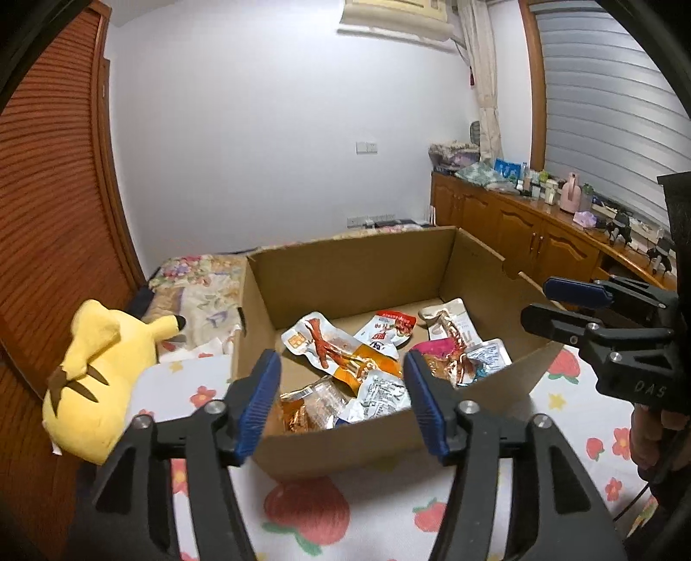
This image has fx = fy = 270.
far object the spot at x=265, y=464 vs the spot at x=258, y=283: the spot at x=258, y=283
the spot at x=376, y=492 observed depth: 186 millimeters
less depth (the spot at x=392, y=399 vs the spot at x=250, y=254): the spot at x=392, y=399
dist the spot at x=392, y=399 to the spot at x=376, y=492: 96 millimeters
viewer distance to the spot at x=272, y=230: 1953 millimeters
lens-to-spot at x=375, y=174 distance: 1931 millimeters
